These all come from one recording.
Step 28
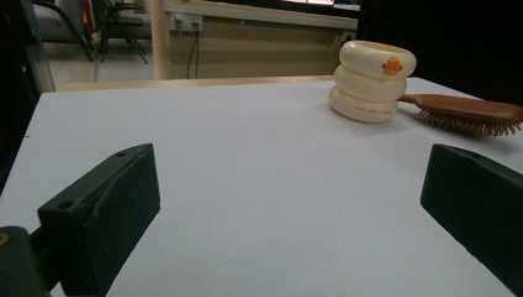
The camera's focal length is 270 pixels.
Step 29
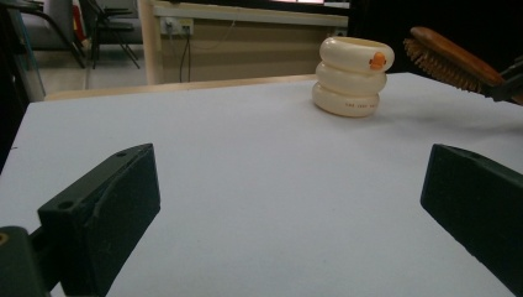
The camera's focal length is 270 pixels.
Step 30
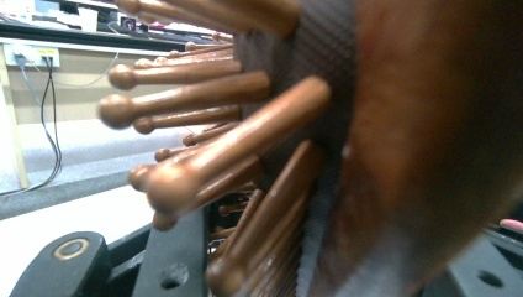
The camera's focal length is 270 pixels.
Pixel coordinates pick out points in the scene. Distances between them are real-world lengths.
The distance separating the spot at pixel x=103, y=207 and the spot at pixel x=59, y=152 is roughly 49.4 inches.
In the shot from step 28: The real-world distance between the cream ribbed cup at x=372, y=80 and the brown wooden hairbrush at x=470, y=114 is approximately 6.0 inches.
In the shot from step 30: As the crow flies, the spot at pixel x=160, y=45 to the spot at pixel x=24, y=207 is 38.1 inches.
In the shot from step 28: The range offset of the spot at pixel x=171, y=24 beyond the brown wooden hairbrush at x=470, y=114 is 41.4 inches.
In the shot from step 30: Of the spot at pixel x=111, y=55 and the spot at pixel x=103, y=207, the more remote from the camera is the spot at pixel x=111, y=55.
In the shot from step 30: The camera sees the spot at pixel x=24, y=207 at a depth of 47.6 inches.
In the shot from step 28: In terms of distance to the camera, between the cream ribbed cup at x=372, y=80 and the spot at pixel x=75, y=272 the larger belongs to the cream ribbed cup at x=372, y=80.
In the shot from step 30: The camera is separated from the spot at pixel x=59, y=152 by 54.1 inches.
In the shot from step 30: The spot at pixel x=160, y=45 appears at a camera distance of 43.5 inches.
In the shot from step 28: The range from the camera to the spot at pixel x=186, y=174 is 9.5 inches.
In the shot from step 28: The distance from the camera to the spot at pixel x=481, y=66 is 41.8 inches.
